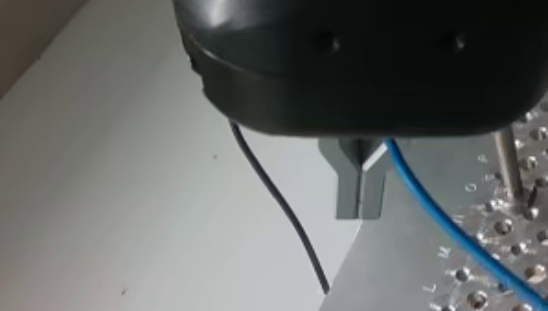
Give me the depth of the point at (x=65, y=19). (in cm) Just the number.
Answer:
246
Camera-wise, the point at (x=322, y=236) or the point at (x=65, y=115), which is closer?
Answer:
point at (x=322, y=236)
Along the viewing direction, how far away is the point at (x=0, y=137), in cm? Just the number.
Answer:
208
